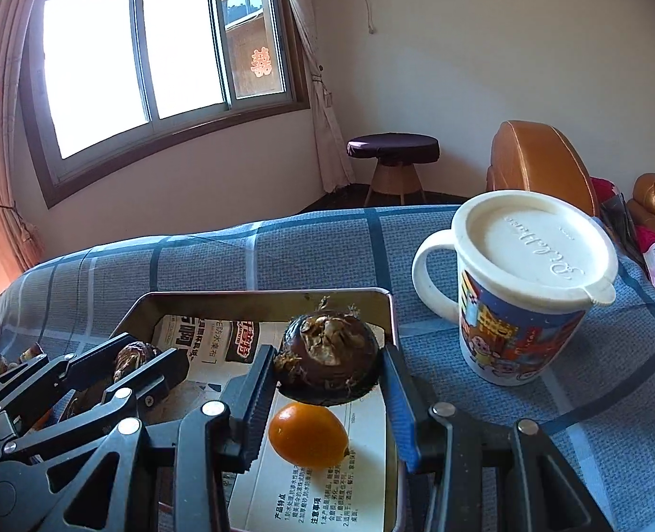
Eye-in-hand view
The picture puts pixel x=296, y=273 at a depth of 23.3 cm.
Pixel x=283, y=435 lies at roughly 12.1 cm from the camera.
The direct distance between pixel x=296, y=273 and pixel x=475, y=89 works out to 219.1 cm.
